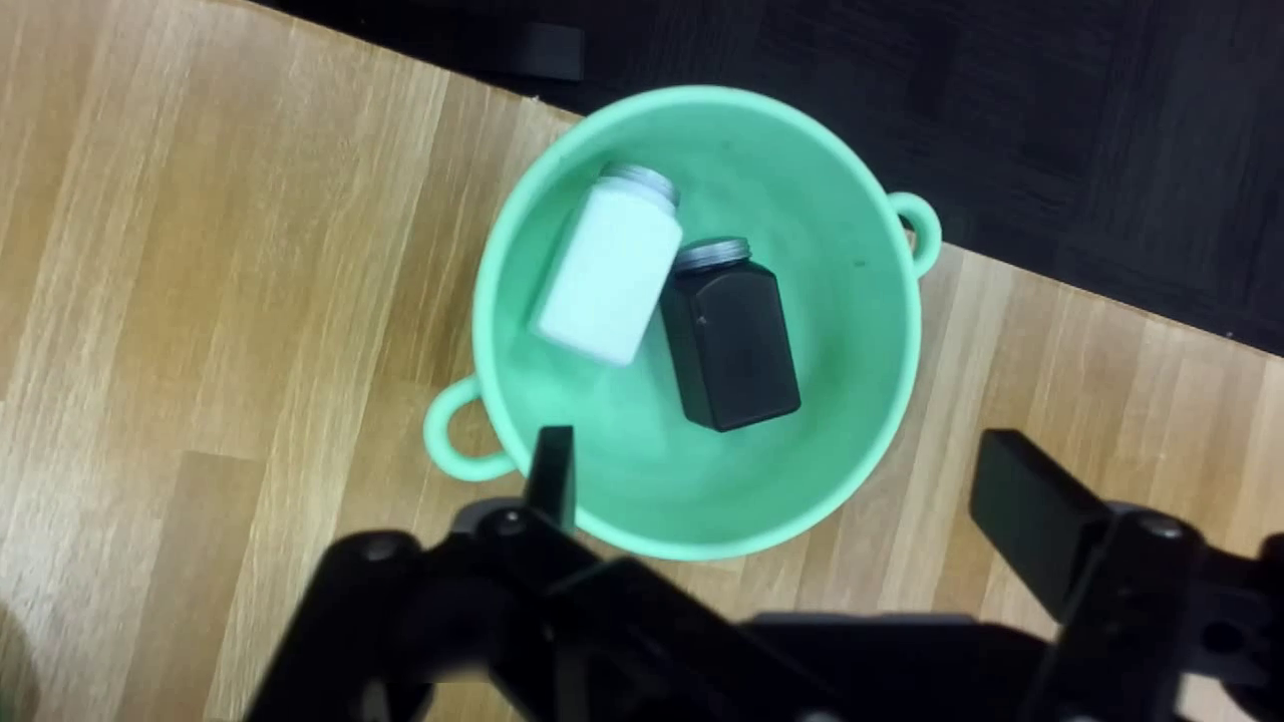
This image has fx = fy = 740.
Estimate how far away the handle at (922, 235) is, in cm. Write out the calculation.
Physical size: about 2.8 cm
Edge pixels: (907, 192), (933, 264)
Size in the image = sqrt((933 - 907)^2 + (264 - 192)^2) = 77 px
Depth = focal length * physical size / size in the image = 740 * 2.8 / 77 = 26.9 cm
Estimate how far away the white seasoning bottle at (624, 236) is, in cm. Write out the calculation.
Physical size: about 7.1 cm
Edge pixels: (579, 351), (651, 171)
Size in the image = sqrt((651 - 579)^2 + (351 - 171)^2) = 194 px
Depth = focal length * physical size / size in the image = 740 * 7.1 / 194 = 27.1 cm
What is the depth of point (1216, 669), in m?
0.12
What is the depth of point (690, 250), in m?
0.27
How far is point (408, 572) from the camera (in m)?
0.10
